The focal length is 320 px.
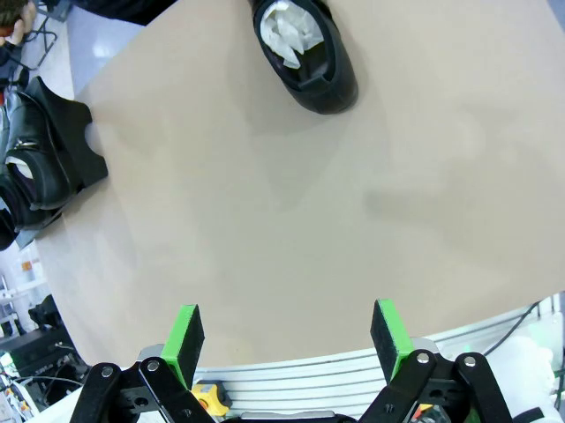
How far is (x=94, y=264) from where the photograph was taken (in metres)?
0.603

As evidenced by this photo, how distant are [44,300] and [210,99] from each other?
3.056 meters

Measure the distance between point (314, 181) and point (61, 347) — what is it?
296.0 cm

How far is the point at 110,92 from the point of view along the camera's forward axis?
0.501 metres

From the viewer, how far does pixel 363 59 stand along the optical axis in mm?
339

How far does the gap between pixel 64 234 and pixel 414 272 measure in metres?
0.731

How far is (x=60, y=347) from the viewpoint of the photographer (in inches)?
87.12

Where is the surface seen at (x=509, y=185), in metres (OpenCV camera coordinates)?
(0.259, -0.037, 0.299)

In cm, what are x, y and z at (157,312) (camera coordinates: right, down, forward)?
(-22.8, 17.4, 54.6)

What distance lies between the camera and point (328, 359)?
58.2 cm

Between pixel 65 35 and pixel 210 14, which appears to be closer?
pixel 210 14

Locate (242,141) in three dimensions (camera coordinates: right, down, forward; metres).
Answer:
(-0.052, -0.102, 0.418)

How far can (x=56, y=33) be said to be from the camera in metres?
1.920

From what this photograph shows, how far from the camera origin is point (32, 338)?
204.8 centimetres

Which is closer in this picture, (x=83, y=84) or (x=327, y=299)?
(x=327, y=299)

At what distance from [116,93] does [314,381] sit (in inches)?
26.68

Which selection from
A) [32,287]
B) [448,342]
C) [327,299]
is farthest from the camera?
[32,287]

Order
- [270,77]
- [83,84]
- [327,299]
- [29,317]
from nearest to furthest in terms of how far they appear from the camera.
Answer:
[270,77] → [327,299] → [83,84] → [29,317]

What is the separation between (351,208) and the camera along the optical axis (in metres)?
0.378

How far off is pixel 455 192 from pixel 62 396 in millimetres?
3592

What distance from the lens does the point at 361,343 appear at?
0.404 metres

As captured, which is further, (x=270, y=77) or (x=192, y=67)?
(x=192, y=67)

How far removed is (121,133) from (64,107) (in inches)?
5.16
